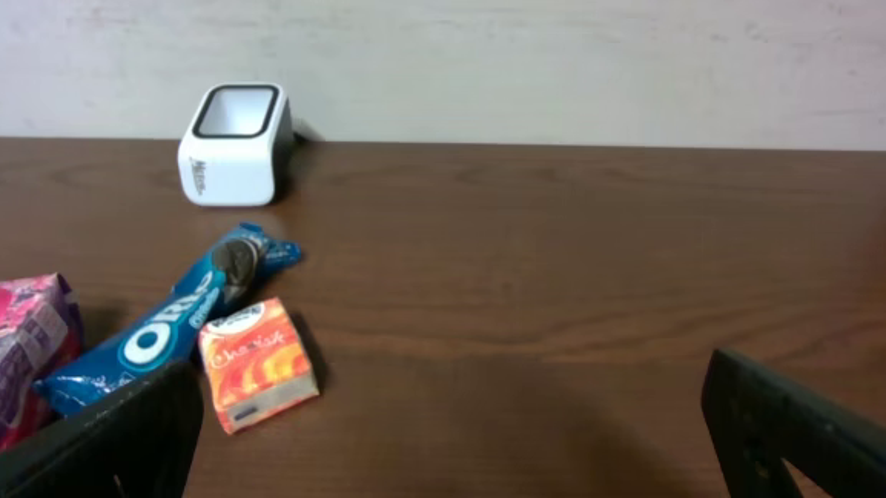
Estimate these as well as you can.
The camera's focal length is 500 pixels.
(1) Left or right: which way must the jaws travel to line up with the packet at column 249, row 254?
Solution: left
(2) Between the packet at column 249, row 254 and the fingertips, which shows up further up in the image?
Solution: the packet at column 249, row 254
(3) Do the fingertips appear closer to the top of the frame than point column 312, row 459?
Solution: yes
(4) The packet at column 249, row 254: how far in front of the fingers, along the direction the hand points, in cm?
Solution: 24.3
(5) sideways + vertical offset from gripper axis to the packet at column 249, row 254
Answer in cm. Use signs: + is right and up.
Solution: -14.2, -10.1
